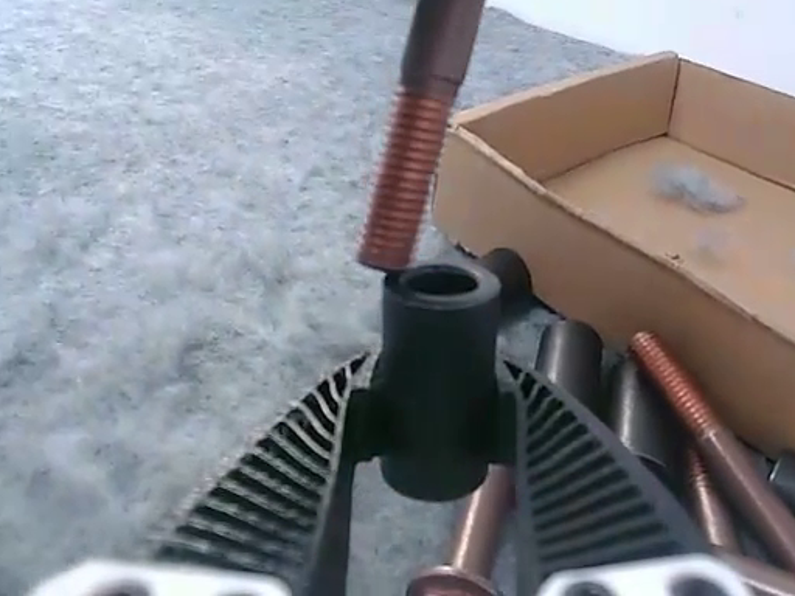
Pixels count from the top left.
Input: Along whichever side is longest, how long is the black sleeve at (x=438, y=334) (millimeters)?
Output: Roughly 36 millimeters at its longest.
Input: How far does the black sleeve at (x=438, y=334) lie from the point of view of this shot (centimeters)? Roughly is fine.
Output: I'd estimate 10 centimeters.
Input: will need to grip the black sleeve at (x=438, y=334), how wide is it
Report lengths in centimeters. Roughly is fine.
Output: Just about 2 centimeters.
